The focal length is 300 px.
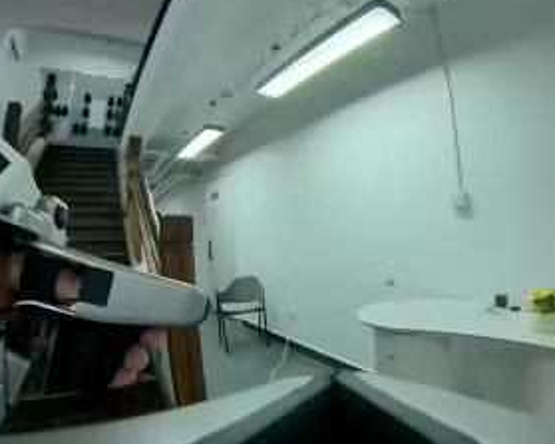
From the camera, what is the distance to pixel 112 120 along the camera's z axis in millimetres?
6957

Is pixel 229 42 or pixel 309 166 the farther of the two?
pixel 309 166

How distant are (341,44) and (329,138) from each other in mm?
995

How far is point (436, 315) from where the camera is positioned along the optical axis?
4.210 ft

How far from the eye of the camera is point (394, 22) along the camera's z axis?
1321 mm

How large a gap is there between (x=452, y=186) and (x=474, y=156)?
0.713 ft

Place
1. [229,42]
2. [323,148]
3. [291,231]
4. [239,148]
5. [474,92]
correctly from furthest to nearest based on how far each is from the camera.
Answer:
[239,148], [291,231], [323,148], [229,42], [474,92]

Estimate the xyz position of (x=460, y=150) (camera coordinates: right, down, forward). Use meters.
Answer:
(1.043, -0.423, 1.511)

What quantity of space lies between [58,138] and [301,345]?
7026 millimetres

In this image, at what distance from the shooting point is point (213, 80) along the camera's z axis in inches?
107.93

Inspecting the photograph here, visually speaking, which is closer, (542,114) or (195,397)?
(542,114)

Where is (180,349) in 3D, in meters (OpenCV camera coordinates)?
(-0.545, 0.687, 1.575)

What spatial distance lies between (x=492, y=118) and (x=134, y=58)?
7.03 metres

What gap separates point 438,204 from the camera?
164.5 cm

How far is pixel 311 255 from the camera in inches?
107.04

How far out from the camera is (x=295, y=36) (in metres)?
2.05

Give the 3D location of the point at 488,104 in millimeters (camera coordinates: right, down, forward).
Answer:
(1144, -666, 1352)

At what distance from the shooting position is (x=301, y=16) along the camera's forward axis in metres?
1.85

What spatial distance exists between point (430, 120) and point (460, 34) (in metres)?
0.58

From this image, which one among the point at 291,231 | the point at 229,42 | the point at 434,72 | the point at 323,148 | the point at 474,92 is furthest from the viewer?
the point at 291,231

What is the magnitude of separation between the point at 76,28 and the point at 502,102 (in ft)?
22.19

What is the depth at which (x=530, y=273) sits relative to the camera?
46.34 inches

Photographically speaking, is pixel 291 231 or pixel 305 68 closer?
pixel 305 68
